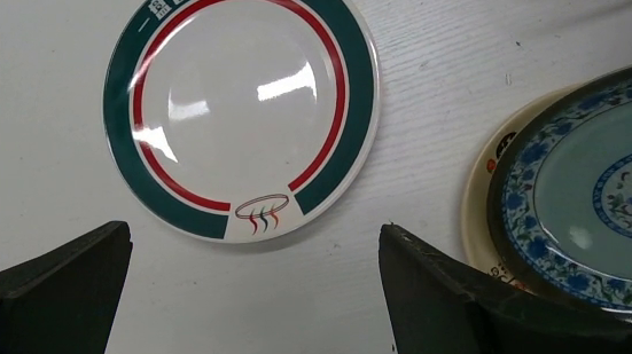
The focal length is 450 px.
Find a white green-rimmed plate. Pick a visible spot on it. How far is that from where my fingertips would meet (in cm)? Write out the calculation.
Where the fingertips would meet: at (251, 233), depth ≈ 14.9 cm
White green-rimmed plate: at (242, 89), depth ≈ 29.3 cm
Forward = object depth - fingertip depth = 29.3 - 14.9 = 14.4 cm
Right of the fingertips ≈ -1.1 cm
Down from the fingertips ≈ -7.7 cm
Distance = √(forward² + right² + down²) = √(14.4² + (-1.1)² + (-7.7)²) = 16.4 cm
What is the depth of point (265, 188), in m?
0.282
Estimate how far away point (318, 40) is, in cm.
27.9
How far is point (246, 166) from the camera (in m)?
0.289
